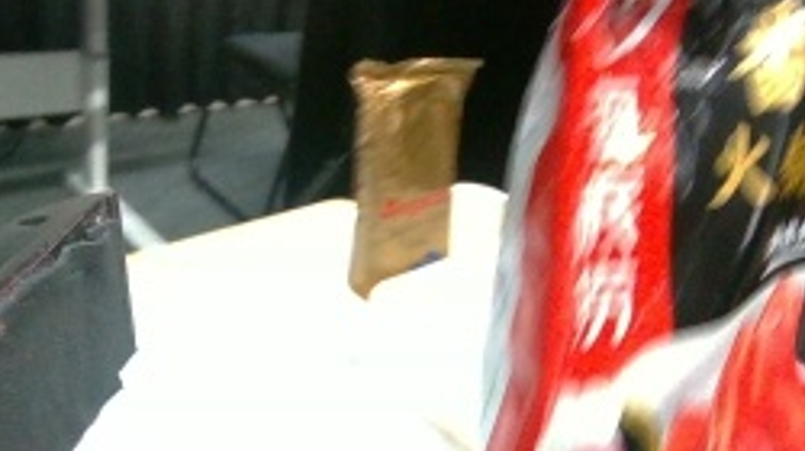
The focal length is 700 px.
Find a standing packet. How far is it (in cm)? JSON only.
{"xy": [410, 172], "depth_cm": 43.2}
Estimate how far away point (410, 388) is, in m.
0.41
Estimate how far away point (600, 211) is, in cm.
14.5
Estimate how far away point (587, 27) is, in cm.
13.8
